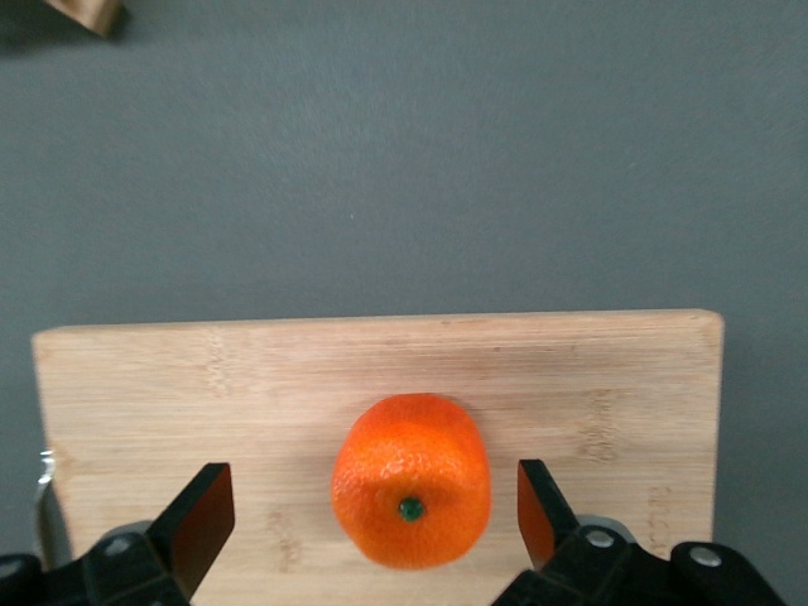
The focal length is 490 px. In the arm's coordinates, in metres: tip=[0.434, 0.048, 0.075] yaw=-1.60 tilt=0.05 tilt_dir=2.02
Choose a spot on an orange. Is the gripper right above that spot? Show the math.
Orange: pixel (410, 482)
Where the gripper would land: (383, 467)
Error right in the picture ≈ 0.010 m
Error up in the picture ≈ -0.006 m
Picture right, in the arm's axes = (cos(yaw), sin(yaw)) = (cos(-1.60), sin(-1.60)) = (-0.029, -1.000)
Picture up, in the arm's axes = (-sin(yaw), cos(yaw)) = (1.000, -0.029)
Move = error right × picture right + error up × picture up = 0.010 × (-0.029, -1.000) + (-0.006) × (1.000, -0.029) = (-0.006, -0.010) m
Goal = tip + move = (0.434, 0.048) + (-0.006, -0.010) = (0.428, 0.038) m
Distance to move = √((-0.006)² + (-0.010)²) = 0.012 m
Lined up (within 0.02 m)? 0.012 < 0.02, so yes
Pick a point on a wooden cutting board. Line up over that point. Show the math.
Wooden cutting board: pixel (607, 397)
Where the gripper would land: (383, 467)
Error right in the picture ≈ 0.102 m
Error up in the picture ≈ 0.011 m
Picture right, in the arm's axes = (cos(yaw), sin(yaw)) = (cos(-1.60), sin(-1.60)) = (-0.029, -1.000)
Picture up, in the arm's axes = (-sin(yaw), cos(yaw)) = (1.000, -0.029)
Move = error right × picture right + error up × picture up = 0.102 × (-0.029, -1.000) + 0.011 × (1.000, -0.029) = (0.008, -0.102) m
Goal = tip + move = (0.434, 0.048) + (0.008, -0.102) = (0.442, -0.054) m
Distance to move = √(0.008² + (-0.102)²) = 0.102 m
Already lined up (within 0.02 m)? 0.102 ≥ 0.02, so no
